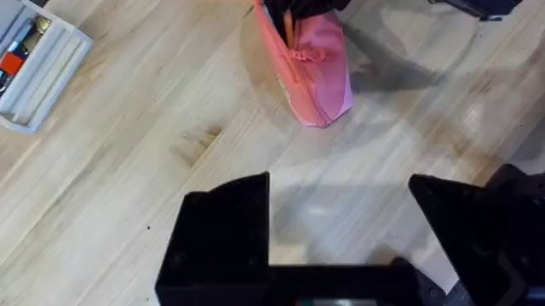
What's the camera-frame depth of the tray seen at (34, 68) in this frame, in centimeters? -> Around 48.9 cm.
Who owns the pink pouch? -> Can't tell from the photo.
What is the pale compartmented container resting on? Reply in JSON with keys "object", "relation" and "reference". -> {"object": "pale compartmented container", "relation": "on", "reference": "wood-grain surface"}
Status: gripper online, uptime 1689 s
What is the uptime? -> 1689 s
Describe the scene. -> A light wood-grain surface is seen from above, with black gripper parts at the bottom of the view. A pink fabric pouch lies near the top centre, and a pale compartmented tray holding a few small items is at the upper left. Some dark objects are cut off at the top edge.
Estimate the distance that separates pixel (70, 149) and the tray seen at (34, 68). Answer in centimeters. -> Around 14.0 cm.
